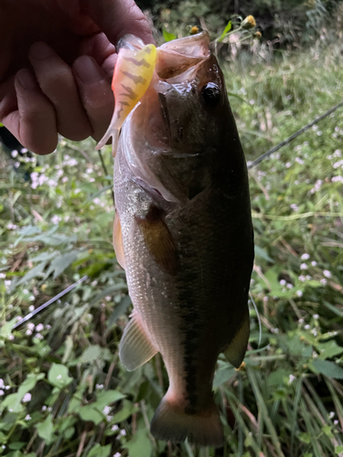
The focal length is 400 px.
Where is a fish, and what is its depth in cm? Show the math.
Position in the image: (181, 228)
Opposite edges: (174, 42), (196, 444)
Size in the image = √((196 − 174)² + (444 − 42)²) = 403 px
True size ≈ 26.2 cm
Distance from the camera = focal length × true size / size in the image = 400 × 26.2 / 403 = 26.0 cm
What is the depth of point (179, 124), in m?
0.24
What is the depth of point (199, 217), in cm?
25.4
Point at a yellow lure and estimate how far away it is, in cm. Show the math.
Position in the image: (129, 87)
Opposite edges: (100, 148), (144, 46)
Size in the image = √((144 − 100)² + (148 − 46)²) = 111 px
True size ≈ 6.1 cm
Distance from the camera = focal length × true size / size in the image = 400 × 6.1 / 111 = 22.0 cm
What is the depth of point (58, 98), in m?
0.29
